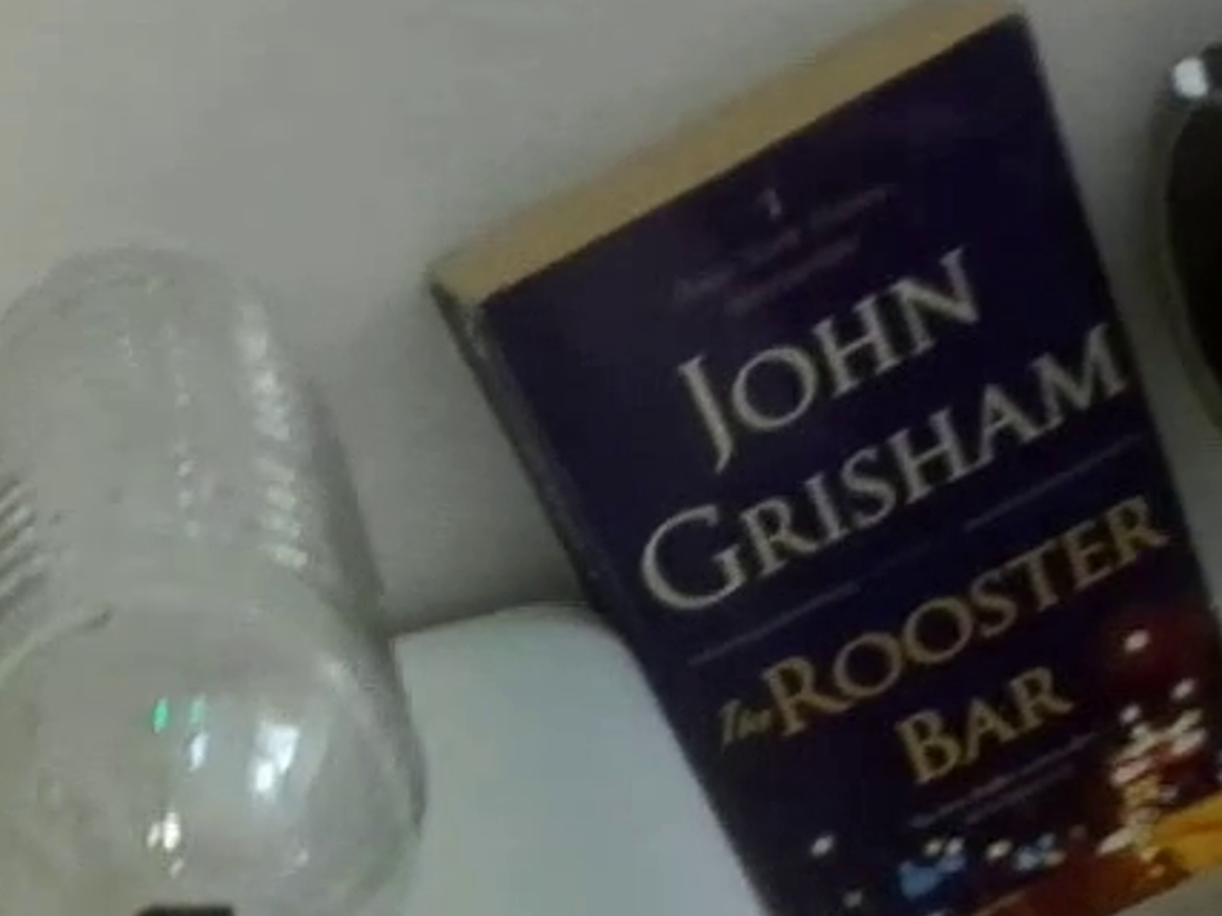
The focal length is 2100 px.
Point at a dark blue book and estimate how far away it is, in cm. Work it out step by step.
Pixel: (791, 342)
Opposite edges: (637, 653), (1146, 398)
Apparent span = sqrt((1146 - 637)**2 + (653 - 398)**2) = 569 px
True span ~ 10.4 cm
Depth = focal length * true span / apparent span = 2100 * 10.4 / 569 = 38.4 cm
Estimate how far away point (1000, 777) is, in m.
0.426
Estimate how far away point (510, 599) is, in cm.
42.0
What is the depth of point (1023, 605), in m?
0.406
